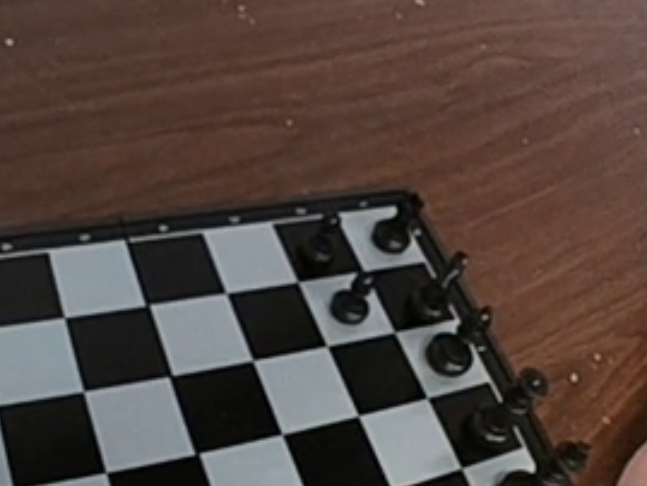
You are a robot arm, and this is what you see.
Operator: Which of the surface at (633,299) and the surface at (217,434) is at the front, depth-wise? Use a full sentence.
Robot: For the surface at (633,299) versus the surface at (217,434), closer to the camera is the surface at (217,434).
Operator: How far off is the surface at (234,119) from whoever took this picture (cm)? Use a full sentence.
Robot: The distance between the lens and the surface at (234,119) is 40.8 centimeters.
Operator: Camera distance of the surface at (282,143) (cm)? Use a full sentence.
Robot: The range from the camera to the surface at (282,143) is 40.7 centimeters.
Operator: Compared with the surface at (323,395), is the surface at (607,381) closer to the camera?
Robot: No.
